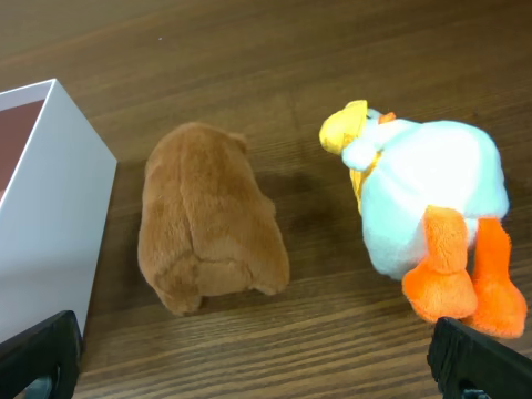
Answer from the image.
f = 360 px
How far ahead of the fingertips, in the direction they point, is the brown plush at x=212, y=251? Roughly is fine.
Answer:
Something like 8 centimeters.
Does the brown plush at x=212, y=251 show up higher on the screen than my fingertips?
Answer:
Yes.
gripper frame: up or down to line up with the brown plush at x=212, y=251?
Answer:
The gripper should go down.
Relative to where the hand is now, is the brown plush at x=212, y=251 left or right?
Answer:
Should be left.
